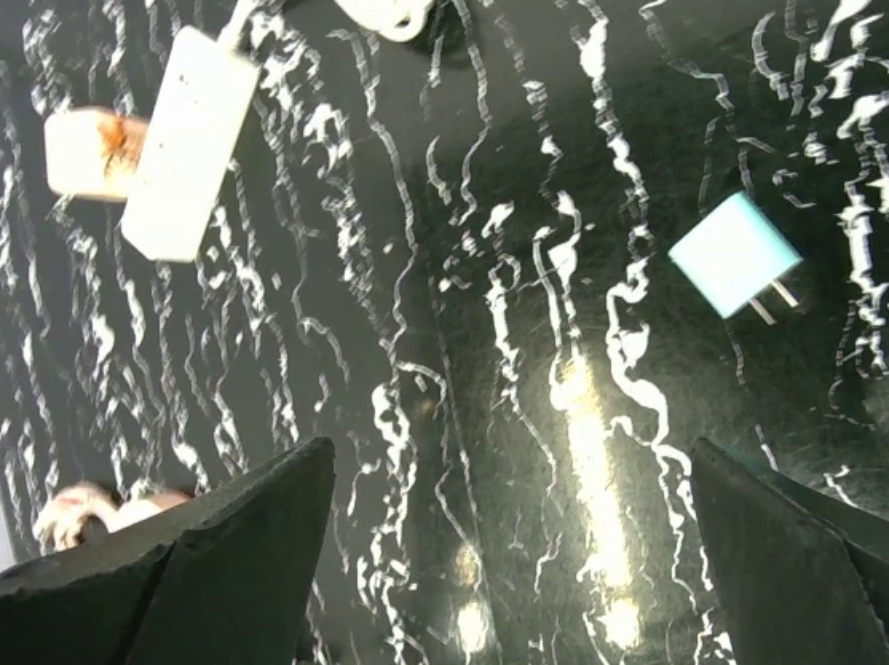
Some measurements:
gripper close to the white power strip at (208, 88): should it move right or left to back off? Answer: Right
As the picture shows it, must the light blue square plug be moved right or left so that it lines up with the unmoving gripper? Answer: Left
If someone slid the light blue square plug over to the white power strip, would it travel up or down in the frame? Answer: Up
